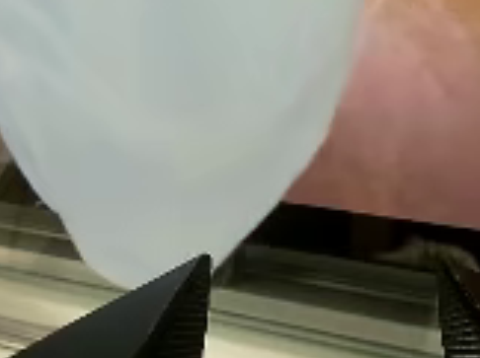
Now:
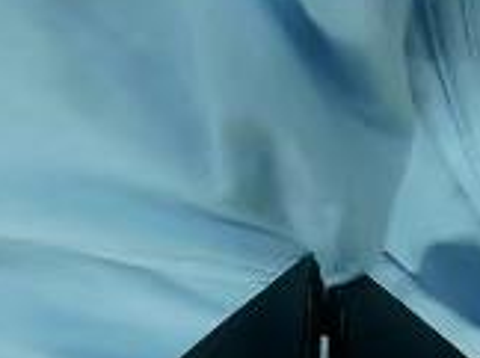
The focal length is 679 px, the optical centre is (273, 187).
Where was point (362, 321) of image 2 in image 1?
on the gripper
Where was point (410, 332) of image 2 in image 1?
on the gripper
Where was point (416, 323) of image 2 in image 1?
on the gripper
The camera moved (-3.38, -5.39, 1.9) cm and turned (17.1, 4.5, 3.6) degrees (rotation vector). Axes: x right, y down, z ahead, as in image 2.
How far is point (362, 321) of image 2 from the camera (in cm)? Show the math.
Same point in image 1: it moves with the camera, so can't triangulate
Depth: about 13.3 cm
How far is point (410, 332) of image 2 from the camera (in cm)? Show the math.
Same point in image 1: it moves with the camera, so can't triangulate
Depth: about 12.7 cm
